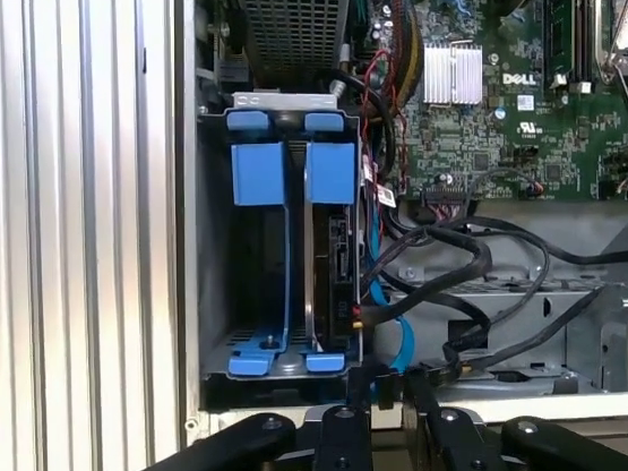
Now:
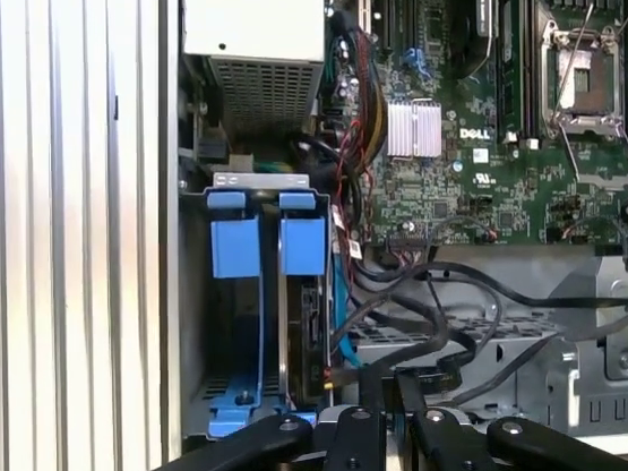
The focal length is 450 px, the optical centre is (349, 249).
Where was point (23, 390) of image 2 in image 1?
[56, 342]
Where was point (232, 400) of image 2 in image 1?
[256, 345]
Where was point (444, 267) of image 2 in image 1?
[484, 223]
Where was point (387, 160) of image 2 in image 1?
[423, 107]
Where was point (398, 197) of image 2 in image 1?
[436, 148]
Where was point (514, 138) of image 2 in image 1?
[563, 81]
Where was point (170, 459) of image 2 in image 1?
[188, 394]
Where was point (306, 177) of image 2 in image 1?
[333, 98]
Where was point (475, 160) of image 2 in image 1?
[520, 107]
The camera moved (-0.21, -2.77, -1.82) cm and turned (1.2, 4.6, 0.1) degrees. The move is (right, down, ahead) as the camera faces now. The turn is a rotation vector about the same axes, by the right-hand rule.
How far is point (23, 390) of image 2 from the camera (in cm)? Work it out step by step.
In image 1: (56, 342)
Lens distortion: small
With the camera's turn undone = (56, 342) rotated by (-1.2, -4.6, -0.1) degrees = (0, 358)
Shift in y = 358 - 390 = -32 px
Pixels from centre = 358 - 249 = 109 px
Depth = (focal length × move down - pixels from centre × move ahead) / shift = (450 × (-2.77) - 109 × (-1.82)) / (-32) = (-1246.5 - (-198.38)) / (-32) = -1048.12 / (-32) = 32.8 cm
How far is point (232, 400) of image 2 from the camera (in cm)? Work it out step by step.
In image 1: (256, 345)
Lens distortion: small
With the camera's turn undone = (256, 345) rotated by (-1.2, -4.6, -0.1) degrees = (217, 357)
Shift in y = 357 - 400 = -43 px
Pixels from centre = 357 - 249 = 108 px
Depth = (focal length × move down - pixels from centre × move ahead) / shift = (450 × (-2.77) - 108 × (-1.82)) / (-43) = (-1246.5 - (-196.56)) / (-43) = -1049.94 / (-43) = 24.4 cm
